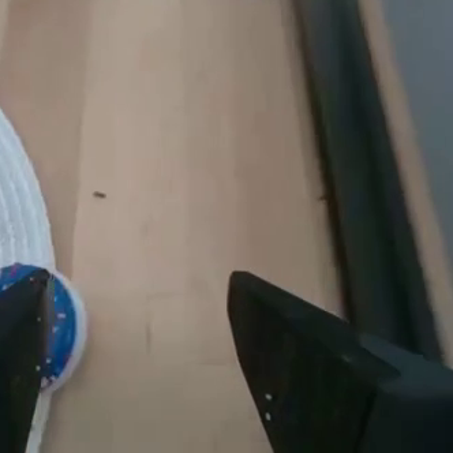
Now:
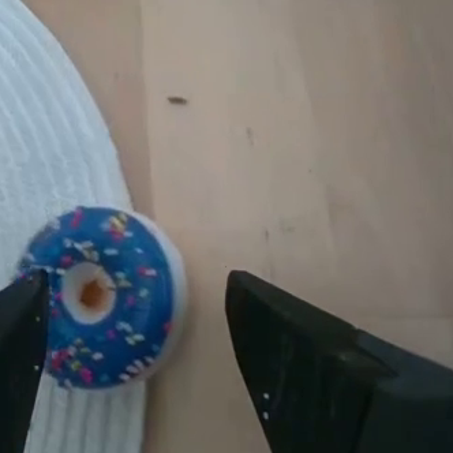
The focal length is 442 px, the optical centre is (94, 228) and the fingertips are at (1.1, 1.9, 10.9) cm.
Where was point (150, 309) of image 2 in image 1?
[58, 342]
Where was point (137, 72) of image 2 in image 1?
[74, 167]
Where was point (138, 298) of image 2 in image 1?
[51, 332]
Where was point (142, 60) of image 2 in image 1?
[79, 160]
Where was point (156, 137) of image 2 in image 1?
[81, 219]
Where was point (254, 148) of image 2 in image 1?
[147, 239]
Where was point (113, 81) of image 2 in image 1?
[55, 171]
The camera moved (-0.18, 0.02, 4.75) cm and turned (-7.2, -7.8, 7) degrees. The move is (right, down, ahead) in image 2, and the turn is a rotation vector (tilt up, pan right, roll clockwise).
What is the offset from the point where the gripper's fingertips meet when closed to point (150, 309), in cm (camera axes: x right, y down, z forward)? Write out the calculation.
Match in image 1: (58, 342)
Lens distortion: small
Corrected for the turn = (58, 342) rotated by (7.2, 7.8, -7) degrees = (129, 284)
Parallax in y = 284 - 309 = -25 px
Pixels from centre = 284 - 228 = 56 px
Depth = (focal length * move down - pixels from centre * move ahead) / parallax = (442 * 0.02 - 56 * 4.75) / (-25) = (8.84 - 266) / (-25) = -257.16 / (-25) = 10.3 cm
Right of the camera = (x - centre x) * depth / focal length = (150 - 94) * 10.3 / 442 = 1.3 cm
Down from the camera = (y - centre y) * depth / focal length = (309 - 228) * 10.3 / 442 = 1.9 cm
From the fingertips = (right, down, depth) - fingertips = (1.3, 1.9, 10.3) - (1.1, 1.9, 10.9) = (0.2, 0.0, -0.6) cm
Would the fingertips close on that exact spot? yes
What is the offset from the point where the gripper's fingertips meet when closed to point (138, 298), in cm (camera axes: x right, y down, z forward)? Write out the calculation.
Match in image 1: (51, 332)
Lens distortion: small, but there's too little parallax to triangulate reliably
Depth by eye ≈ 10.9 cm
Right of the camera = (x - centre x) * depth / focal length = (138 - 94) * 10.9 / 442 = 1.1 cm
Down from the camera = (y - centre y) * depth / focal length = (298 - 228) * 10.9 / 442 = 1.7 cm
From the fingertips = (right, down, depth) - fingertips = (1.1, 1.7, 10.9) - (1.1, 1.9, 10.9) = (0.0, -0.2, 0.0) cm
Would the fingertips close on that exact spot? yes
